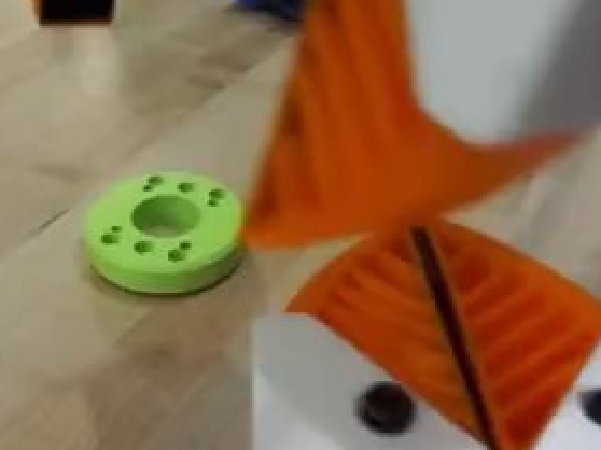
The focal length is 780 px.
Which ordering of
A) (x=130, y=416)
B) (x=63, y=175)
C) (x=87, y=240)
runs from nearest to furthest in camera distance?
(x=130, y=416)
(x=87, y=240)
(x=63, y=175)

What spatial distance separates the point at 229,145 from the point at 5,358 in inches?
8.56

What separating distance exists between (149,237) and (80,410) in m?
0.101

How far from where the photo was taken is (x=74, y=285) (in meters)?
0.405

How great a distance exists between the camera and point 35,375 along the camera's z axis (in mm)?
357

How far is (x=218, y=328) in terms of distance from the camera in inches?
15.35

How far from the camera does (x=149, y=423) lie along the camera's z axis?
1.122 ft

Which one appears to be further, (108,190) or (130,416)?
(108,190)

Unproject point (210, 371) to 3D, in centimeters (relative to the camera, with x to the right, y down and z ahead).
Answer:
(-4.3, 6.9, 36.8)

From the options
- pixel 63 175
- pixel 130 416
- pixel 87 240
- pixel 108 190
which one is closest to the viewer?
pixel 130 416

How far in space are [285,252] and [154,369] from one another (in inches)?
4.21

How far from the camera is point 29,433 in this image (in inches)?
13.08

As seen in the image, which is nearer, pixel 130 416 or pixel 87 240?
pixel 130 416

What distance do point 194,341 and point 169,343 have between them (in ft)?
0.041

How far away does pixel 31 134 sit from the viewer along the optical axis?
0.515 metres

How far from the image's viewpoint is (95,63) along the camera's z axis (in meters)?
0.600

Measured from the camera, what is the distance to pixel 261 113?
0.557m

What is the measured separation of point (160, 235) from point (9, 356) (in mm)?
109

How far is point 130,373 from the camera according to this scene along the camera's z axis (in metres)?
0.363

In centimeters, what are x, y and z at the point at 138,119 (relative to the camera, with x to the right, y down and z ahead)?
(-11.3, -7.4, 53.9)

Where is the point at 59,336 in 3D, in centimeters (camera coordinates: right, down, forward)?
(-11.8, 5.5, 37.7)

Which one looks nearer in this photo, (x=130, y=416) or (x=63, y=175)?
(x=130, y=416)

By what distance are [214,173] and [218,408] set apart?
0.607ft
